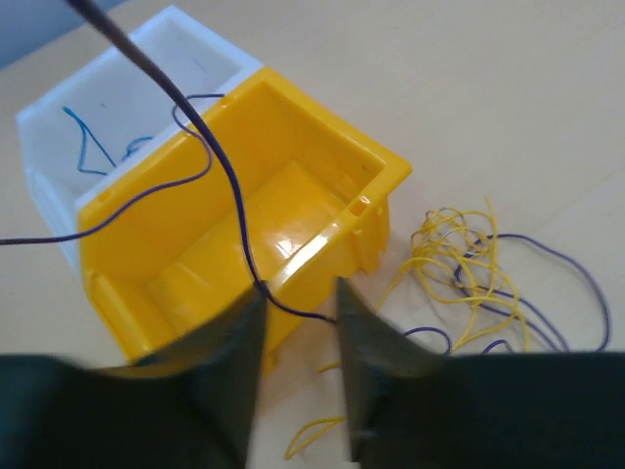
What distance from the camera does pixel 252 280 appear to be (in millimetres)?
257

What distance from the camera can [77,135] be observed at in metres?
0.29

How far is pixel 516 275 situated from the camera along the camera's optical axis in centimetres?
22.6

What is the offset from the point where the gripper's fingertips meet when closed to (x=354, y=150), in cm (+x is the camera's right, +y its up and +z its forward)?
(2.6, 6.4, 5.0)

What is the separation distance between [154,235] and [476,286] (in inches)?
7.93

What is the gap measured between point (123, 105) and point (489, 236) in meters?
0.28

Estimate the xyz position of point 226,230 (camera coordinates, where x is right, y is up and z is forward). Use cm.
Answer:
(-6.4, 0.5, 28.0)

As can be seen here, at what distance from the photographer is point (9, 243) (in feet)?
1.05

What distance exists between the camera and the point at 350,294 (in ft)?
0.40

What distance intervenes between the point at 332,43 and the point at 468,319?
0.896ft

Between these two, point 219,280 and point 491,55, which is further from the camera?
point 491,55

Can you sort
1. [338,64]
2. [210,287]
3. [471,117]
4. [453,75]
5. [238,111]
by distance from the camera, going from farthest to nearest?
[338,64]
[453,75]
[471,117]
[210,287]
[238,111]

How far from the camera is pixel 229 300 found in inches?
10.04

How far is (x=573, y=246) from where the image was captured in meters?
0.23

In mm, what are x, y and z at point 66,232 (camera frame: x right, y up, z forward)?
(-163, 4, 252)

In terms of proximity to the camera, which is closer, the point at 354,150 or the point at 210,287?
the point at 354,150

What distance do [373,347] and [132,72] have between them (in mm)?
292

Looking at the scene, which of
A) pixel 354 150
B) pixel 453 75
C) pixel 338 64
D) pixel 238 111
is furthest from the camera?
pixel 338 64

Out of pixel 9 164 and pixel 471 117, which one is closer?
pixel 471 117

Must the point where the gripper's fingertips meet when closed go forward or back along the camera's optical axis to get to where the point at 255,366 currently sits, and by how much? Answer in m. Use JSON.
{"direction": "back", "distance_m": 0.047}

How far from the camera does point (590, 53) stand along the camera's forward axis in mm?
287

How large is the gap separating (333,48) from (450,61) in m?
0.11

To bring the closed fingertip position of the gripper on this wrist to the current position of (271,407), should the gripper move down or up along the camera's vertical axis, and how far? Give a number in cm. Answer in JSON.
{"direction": "down", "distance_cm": 7.9}

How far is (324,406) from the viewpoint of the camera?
0.709 ft

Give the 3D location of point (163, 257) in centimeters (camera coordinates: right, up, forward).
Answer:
(-10.4, -1.4, 26.5)

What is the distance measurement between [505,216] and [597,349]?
8.8cm

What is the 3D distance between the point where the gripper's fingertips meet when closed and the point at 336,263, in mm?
59
